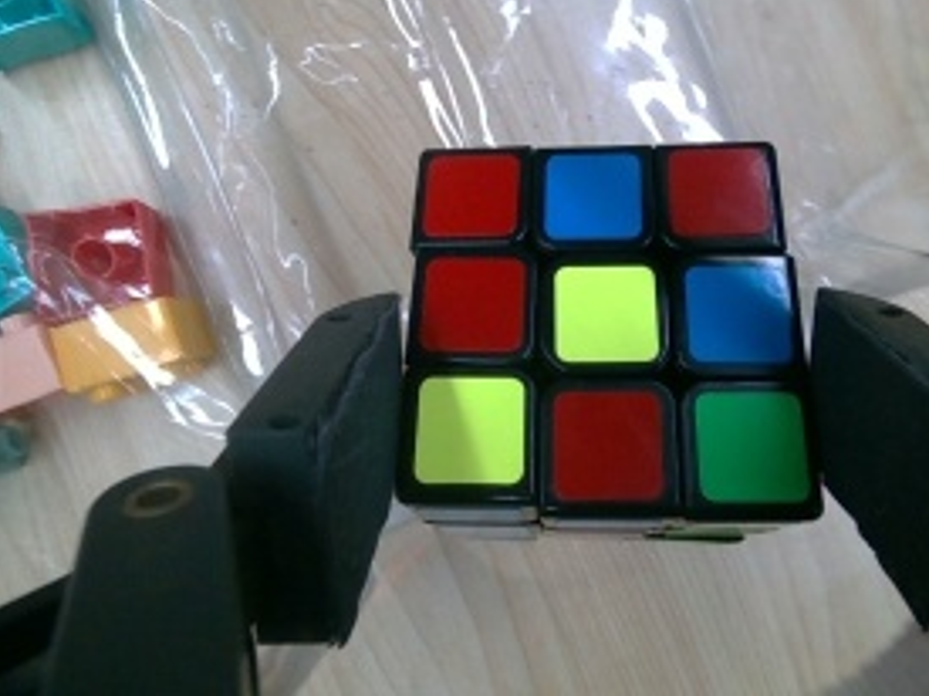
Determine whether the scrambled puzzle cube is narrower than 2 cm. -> no
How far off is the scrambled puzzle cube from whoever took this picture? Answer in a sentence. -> The estimated depth of the scrambled puzzle cube from the camera is 10.1 cm.
